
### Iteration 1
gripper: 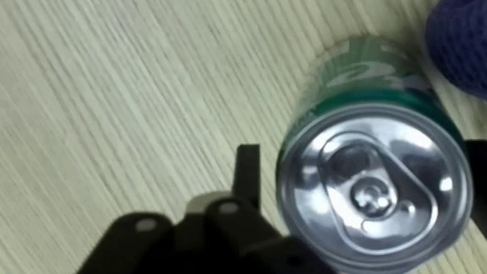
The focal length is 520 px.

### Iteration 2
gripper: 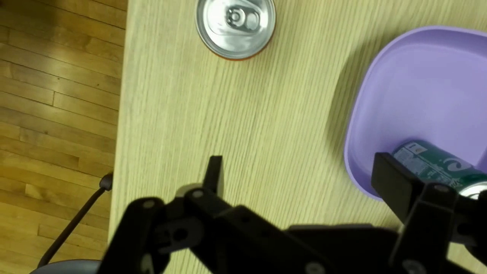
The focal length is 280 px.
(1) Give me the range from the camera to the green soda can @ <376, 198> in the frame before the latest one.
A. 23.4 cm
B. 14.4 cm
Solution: B
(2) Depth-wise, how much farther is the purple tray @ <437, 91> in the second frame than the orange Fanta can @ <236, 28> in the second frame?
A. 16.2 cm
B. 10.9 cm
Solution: B
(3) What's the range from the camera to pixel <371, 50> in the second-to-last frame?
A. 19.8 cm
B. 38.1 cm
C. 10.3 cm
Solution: A
